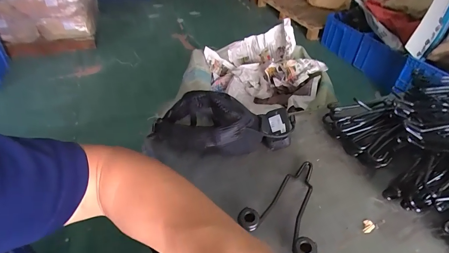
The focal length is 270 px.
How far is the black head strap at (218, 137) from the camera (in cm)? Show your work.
Endpoints: (152, 124), (290, 141)
Real size ≈ 29.2 cm
Size in the image = √((290 - 152)² + (141 - 124)²) = 139 px
Depth = focal length · real size / size in the image = 270 · 29.2 / 139 = 56.7 cm
